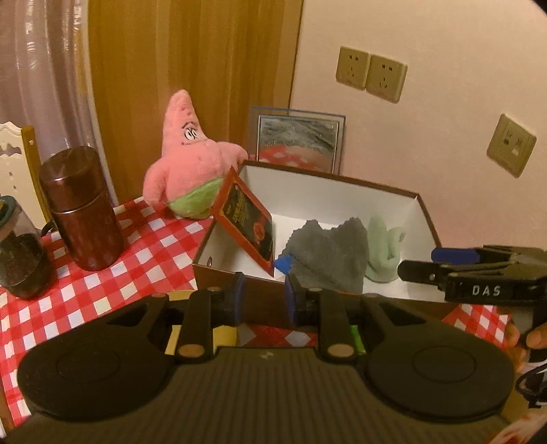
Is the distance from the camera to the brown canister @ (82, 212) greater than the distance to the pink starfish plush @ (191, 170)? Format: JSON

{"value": false}

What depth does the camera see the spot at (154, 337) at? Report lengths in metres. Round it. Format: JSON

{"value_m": 0.07}

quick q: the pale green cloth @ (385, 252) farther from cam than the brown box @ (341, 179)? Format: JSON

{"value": false}

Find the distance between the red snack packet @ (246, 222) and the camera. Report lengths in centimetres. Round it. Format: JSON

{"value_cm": 39}

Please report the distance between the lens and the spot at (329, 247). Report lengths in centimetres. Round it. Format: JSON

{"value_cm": 42}

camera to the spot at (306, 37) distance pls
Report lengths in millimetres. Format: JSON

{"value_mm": 540}

